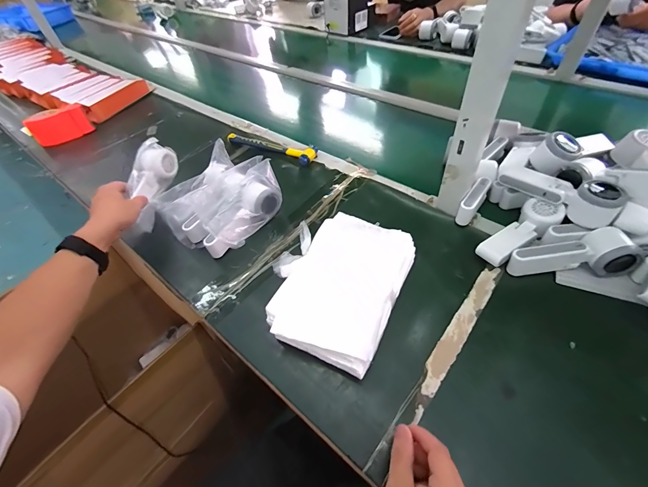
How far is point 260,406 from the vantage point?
77.8 cm

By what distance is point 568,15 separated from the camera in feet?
3.63

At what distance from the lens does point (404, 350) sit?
430 millimetres

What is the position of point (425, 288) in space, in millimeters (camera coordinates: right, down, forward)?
(161, 71, 495)

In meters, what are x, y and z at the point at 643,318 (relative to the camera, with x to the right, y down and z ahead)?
(0.426, 0.100, 0.414)

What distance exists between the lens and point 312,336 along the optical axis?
1.346 feet

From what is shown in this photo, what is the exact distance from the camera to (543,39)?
94.2 centimetres

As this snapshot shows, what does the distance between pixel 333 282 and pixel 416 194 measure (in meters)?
0.28

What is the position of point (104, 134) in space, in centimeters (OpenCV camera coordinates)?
(-63.3, -31.3, 89.4)

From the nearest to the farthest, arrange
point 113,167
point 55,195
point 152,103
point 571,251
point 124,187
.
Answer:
point 571,251, point 124,187, point 113,167, point 152,103, point 55,195

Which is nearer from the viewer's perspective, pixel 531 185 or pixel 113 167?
pixel 531 185

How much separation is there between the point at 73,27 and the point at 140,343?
196.0 centimetres

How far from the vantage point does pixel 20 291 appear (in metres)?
0.38

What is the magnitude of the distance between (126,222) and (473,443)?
64.4 centimetres

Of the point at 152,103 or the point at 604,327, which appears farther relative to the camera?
the point at 152,103

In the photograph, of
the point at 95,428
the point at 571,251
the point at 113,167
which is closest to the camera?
the point at 571,251

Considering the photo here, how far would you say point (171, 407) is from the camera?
611mm

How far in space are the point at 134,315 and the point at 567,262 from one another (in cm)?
110.2

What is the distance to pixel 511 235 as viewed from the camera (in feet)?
1.61

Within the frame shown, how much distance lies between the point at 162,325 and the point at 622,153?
1.22 meters

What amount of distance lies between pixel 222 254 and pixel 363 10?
3.988 ft

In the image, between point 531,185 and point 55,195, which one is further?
point 55,195

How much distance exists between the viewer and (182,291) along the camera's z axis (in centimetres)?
51.3
